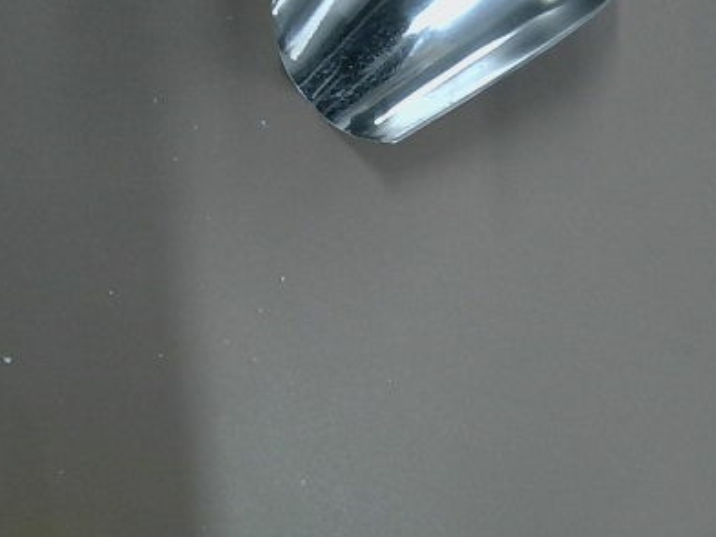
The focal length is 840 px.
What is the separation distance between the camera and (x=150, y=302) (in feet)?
1.14

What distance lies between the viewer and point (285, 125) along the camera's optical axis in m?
0.34

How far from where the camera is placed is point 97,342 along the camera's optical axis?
1.142 feet

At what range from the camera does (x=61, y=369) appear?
0.35 m

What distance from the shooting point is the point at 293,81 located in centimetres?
33.6

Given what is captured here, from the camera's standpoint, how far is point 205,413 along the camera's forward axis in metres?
0.35

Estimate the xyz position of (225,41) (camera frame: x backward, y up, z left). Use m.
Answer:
(-0.336, 0.090, 0.053)

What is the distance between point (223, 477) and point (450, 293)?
0.405 ft

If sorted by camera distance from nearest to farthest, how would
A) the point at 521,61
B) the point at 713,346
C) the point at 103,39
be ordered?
the point at 521,61 < the point at 103,39 < the point at 713,346

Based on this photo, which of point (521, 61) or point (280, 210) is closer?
point (521, 61)

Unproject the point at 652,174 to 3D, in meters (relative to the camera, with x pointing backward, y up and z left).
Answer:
(-0.347, 0.038, -0.120)

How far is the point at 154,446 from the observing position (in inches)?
13.94

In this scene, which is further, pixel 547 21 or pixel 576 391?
pixel 576 391

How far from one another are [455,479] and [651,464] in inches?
3.30

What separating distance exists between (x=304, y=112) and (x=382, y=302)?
8.4cm

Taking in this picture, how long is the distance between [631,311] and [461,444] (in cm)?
9.0

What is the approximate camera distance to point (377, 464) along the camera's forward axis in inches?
14.09

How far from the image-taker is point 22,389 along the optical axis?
1.146 feet

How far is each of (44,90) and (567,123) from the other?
0.689 feet

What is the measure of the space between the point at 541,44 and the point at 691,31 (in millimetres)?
75

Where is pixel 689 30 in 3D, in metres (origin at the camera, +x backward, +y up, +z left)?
(-0.340, 0.095, -0.133)

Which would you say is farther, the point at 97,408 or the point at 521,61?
the point at 97,408

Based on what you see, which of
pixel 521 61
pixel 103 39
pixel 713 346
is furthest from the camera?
pixel 713 346
